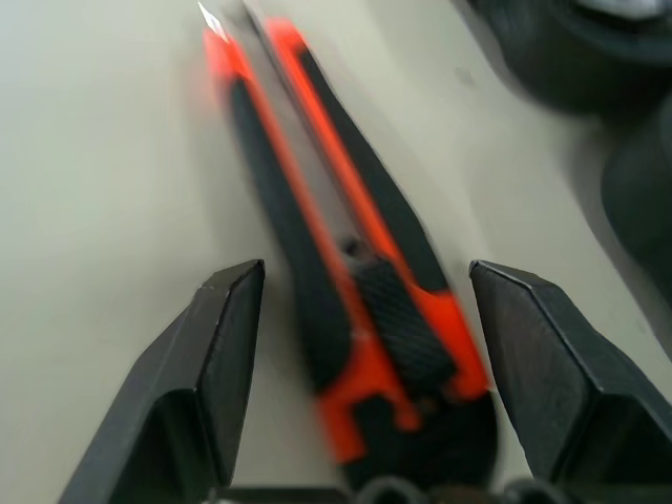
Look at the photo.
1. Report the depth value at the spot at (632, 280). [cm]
11.5
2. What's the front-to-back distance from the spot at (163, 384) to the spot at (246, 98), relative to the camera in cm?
4.9
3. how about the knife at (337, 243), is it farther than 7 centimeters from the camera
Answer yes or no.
yes
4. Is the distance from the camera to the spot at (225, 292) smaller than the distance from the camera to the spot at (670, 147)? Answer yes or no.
yes
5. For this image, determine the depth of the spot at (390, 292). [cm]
8.7
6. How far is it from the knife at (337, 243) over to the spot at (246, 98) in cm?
4.9
